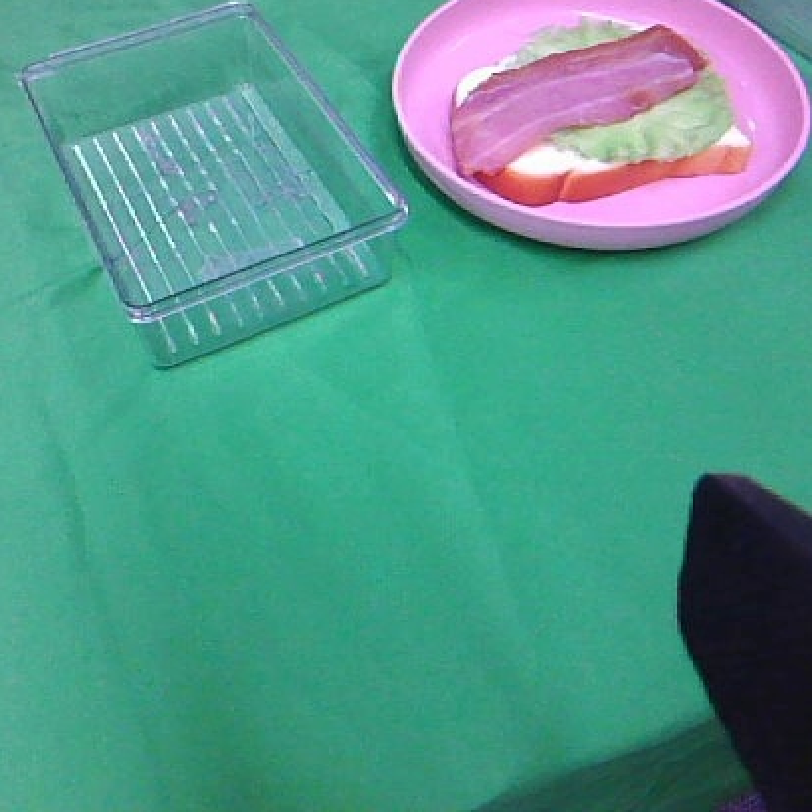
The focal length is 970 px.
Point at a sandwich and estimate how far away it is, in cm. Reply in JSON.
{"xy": [609, 107], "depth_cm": 50.0}
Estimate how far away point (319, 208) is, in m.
0.502
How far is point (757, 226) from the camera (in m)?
0.484
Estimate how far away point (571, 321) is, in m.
0.450
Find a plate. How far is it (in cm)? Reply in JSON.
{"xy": [490, 20], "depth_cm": 57.5}
